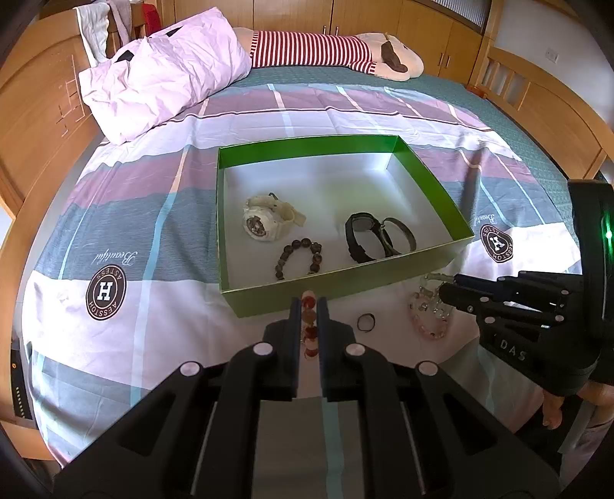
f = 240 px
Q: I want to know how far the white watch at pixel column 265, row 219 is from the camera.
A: The estimated depth of the white watch at pixel column 265, row 219 from the camera is 26.2cm.
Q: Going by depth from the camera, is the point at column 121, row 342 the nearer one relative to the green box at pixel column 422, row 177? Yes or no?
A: yes
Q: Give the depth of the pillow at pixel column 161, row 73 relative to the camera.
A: Relative to the camera, the pillow at pixel column 161, row 73 sits at a depth of 39.4cm.
